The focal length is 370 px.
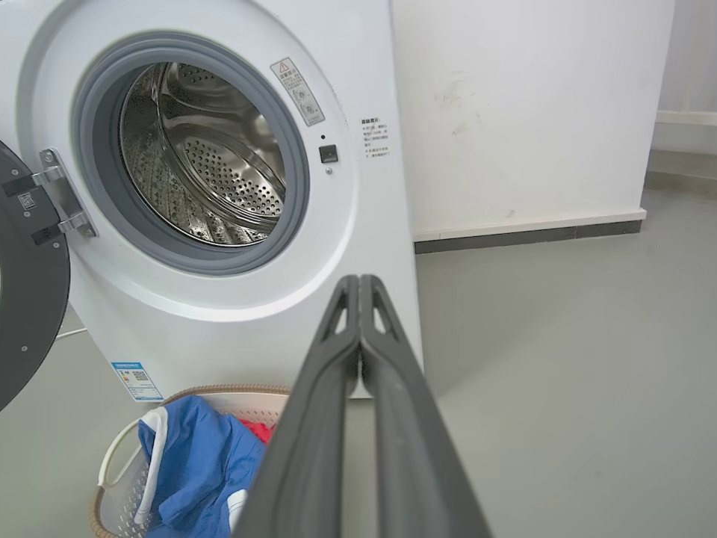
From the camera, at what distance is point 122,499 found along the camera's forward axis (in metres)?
0.50

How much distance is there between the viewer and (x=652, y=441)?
57.2 centimetres

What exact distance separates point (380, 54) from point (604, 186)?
92.2 centimetres

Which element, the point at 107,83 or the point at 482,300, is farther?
the point at 482,300

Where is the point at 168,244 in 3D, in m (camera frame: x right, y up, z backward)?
(-0.315, 0.040, -0.601)

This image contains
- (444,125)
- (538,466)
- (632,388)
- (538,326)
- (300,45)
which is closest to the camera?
(300,45)

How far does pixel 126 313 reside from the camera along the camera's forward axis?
0.64 metres

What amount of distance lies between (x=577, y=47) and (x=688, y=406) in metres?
0.81

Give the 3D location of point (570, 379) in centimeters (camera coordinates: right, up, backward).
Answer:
(40.2, -21.0, -70.0)

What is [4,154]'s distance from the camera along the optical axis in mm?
462

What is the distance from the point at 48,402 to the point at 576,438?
1.15 meters

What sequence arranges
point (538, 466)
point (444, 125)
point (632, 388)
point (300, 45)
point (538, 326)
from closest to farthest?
1. point (300, 45)
2. point (538, 466)
3. point (632, 388)
4. point (538, 326)
5. point (444, 125)

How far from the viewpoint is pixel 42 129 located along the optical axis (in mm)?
501

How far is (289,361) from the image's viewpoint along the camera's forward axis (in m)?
0.66

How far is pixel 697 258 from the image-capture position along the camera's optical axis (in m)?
0.95

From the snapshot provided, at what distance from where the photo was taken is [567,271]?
3.258 ft

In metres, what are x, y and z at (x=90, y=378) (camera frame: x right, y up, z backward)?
(-0.688, -0.281, -0.922)

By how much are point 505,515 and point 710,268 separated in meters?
0.85

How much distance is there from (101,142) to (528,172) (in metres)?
1.00

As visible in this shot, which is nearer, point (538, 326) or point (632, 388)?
point (632, 388)

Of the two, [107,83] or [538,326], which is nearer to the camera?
[107,83]

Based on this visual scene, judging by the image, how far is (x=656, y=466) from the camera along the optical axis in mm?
540

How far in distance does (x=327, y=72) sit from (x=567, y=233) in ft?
3.20
